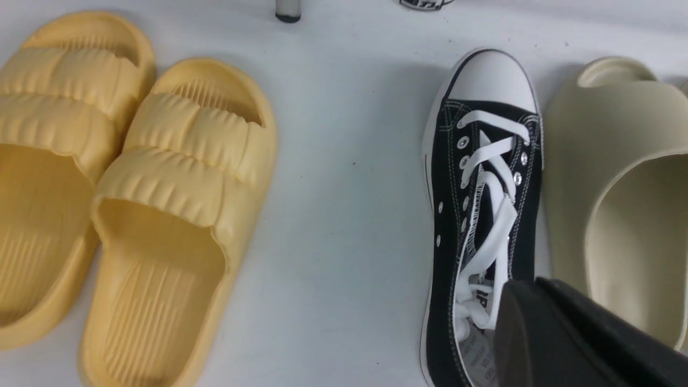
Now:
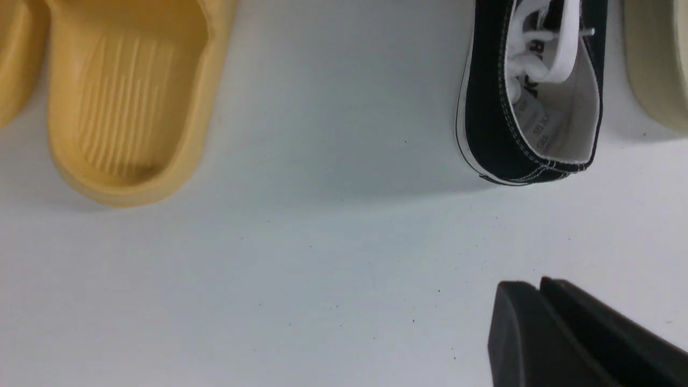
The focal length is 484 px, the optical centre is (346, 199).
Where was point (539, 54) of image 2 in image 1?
[482, 302]
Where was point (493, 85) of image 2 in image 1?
[444, 330]
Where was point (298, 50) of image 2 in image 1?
[293, 280]
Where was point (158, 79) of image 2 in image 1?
[178, 302]
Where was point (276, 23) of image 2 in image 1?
[277, 258]
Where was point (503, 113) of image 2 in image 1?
[453, 354]
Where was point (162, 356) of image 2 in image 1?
out of view
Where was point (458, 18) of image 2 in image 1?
[421, 261]
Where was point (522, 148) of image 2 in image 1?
[468, 386]
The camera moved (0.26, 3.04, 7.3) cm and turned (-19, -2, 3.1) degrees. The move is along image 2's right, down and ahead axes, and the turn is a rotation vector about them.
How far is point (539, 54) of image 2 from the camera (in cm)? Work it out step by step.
Match in image 1: (482, 302)
Lens distortion: small
Corrected for the turn = (482, 302) rotated by (19, 2, -3.1) degrees = (500, 132)
Shift in y = 132 - 54 = 78 px
Pixels from centre = 132 - 199 = -67 px
Depth = (focal length * move down - pixels from centre * move ahead) / shift = (484 * 3.04 - (-67) * 7.3) / 78 = (1471.36 - (-489.1)) / 78 = 1960.46 / 78 = 25.1 cm
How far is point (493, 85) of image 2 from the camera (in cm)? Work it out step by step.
Match in image 1: (444, 330)
Lens distortion: small
Corrected for the turn = (444, 330) rotated by (19, 2, -3.1) degrees = (461, 161)
Shift in y = 161 - 85 = 76 px
Pixels from centre = 161 - 199 = -38 px
Depth = (focal length * move down - pixels from centre * move ahead) / shift = (484 * 3.04 - (-38) * 7.3) / 76 = (1471.36 - (-277.4)) / 76 = 1748.76 / 76 = 23.0 cm
